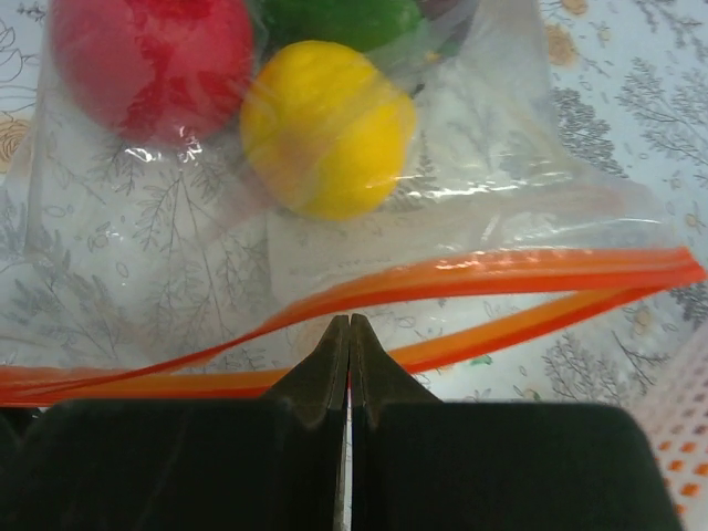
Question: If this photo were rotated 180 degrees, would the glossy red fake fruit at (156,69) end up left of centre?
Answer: no

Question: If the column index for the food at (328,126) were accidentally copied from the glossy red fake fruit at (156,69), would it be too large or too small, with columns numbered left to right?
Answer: too small

